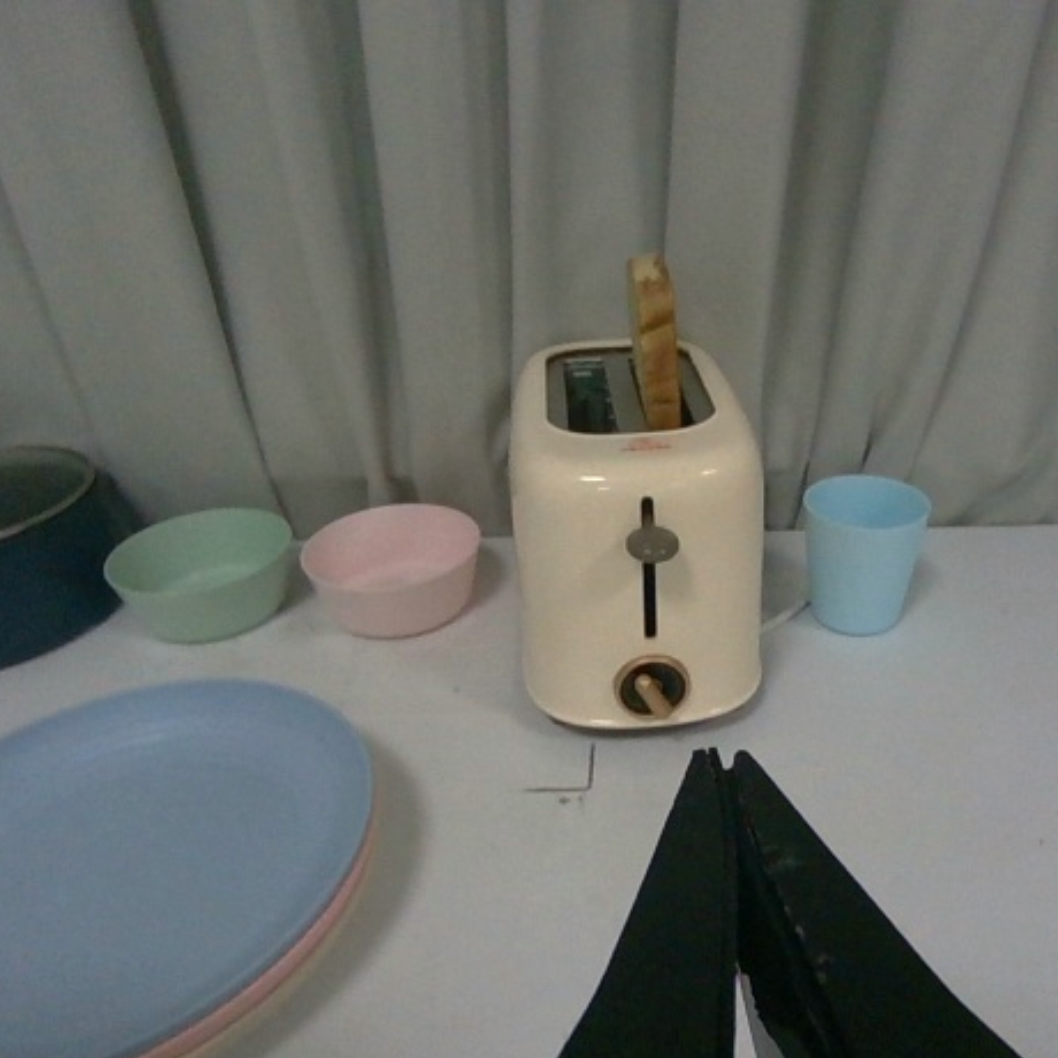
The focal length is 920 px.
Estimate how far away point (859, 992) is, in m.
0.064
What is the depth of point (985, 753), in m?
0.489
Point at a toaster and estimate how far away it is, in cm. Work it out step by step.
Location: (638, 523)
Edge pixels: (515, 540), (763, 527)
Span in the image = √((763 - 515)² + (540 - 527)²) = 248 px
True span ≈ 12.6 cm
Depth = focal length × true span / span in the image = 920 × 12.6 / 248 = 46.7 cm
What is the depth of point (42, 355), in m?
0.623
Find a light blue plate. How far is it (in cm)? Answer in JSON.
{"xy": [95, 879], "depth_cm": 41.8}
